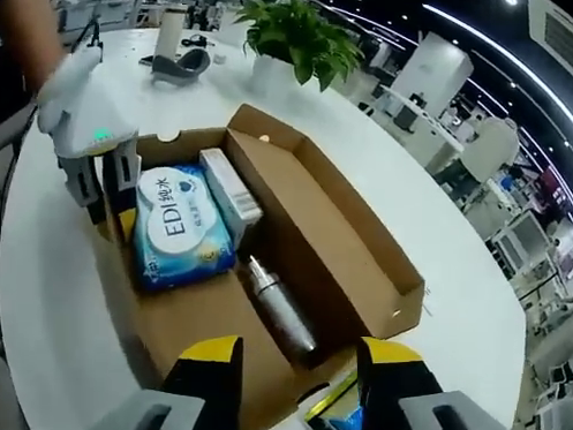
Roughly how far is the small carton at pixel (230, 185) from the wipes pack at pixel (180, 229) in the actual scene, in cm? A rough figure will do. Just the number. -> 8
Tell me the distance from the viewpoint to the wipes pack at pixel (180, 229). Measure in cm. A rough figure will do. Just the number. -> 21
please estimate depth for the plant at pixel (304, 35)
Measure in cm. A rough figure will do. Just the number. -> 51
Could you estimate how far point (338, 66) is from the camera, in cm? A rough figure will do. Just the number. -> 54
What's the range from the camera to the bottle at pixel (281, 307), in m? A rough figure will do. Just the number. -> 0.23
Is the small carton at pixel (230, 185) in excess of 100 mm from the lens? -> Yes.
